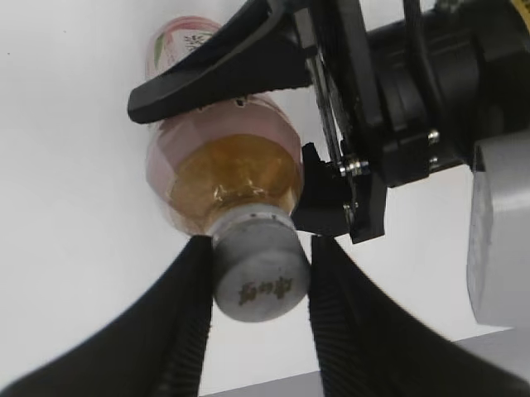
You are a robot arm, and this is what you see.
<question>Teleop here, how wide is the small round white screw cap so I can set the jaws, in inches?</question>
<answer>1.0 inches</answer>
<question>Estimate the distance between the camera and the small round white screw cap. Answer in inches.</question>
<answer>4.3 inches</answer>
